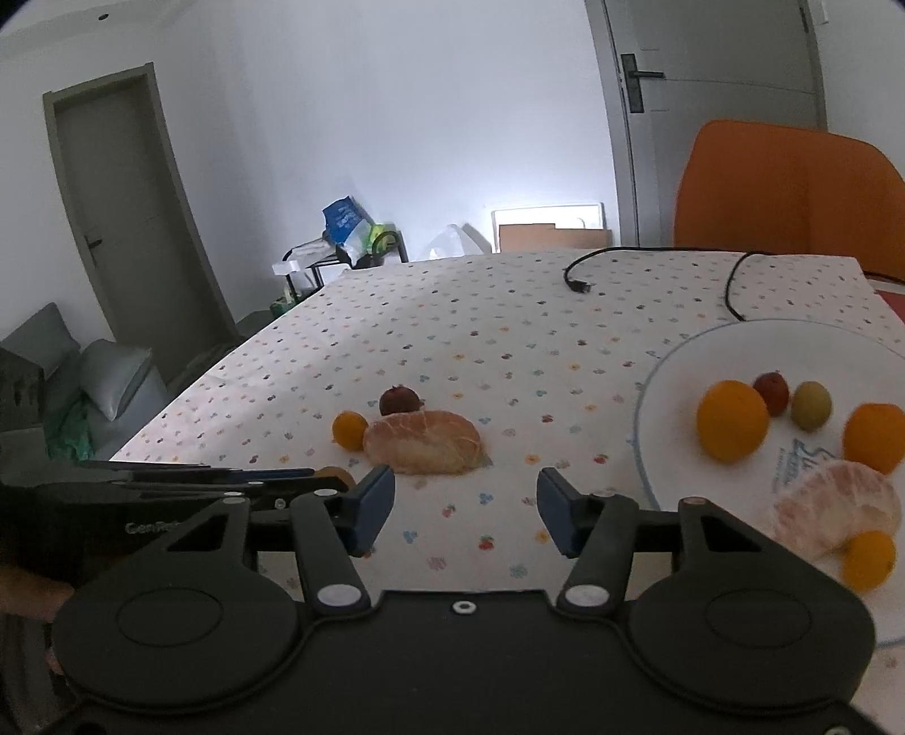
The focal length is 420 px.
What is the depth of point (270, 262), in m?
2.350
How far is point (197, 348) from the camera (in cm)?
234.9
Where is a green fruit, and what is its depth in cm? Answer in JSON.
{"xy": [812, 404], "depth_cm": 16.9}
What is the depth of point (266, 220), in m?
2.177
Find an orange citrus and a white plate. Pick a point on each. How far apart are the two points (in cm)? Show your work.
Orange citrus: pixel (350, 427), depth ≈ 25.3 cm
White plate: pixel (667, 389), depth ≈ 19.4 cm
Difference across the image ≈ 17.4 cm
Depth difference = 25.3 − 19.4 = 5.9 cm
Straight-line distance = √(difference across the image² + depth difference²) = √(17.4² + 5.9²) = 18.4 cm
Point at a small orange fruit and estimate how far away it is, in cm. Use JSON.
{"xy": [733, 419], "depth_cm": 16.9}
